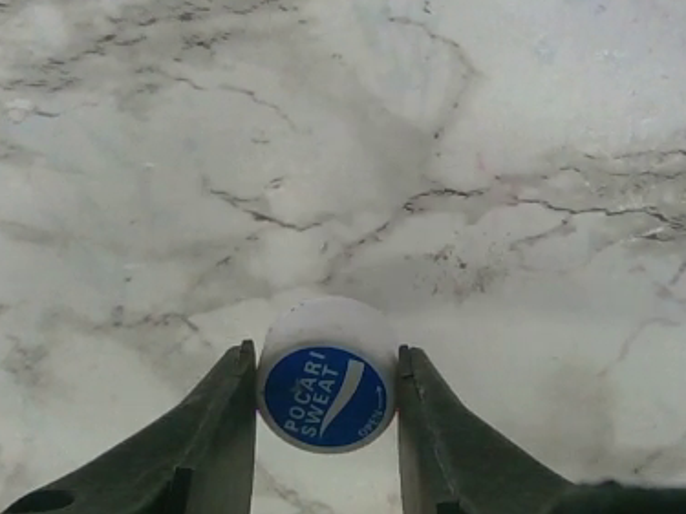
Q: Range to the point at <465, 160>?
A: 16.8 cm
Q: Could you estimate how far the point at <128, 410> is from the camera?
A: 21.2 cm
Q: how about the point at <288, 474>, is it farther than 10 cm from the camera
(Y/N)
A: Y
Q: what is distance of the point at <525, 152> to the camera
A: 16.5 cm
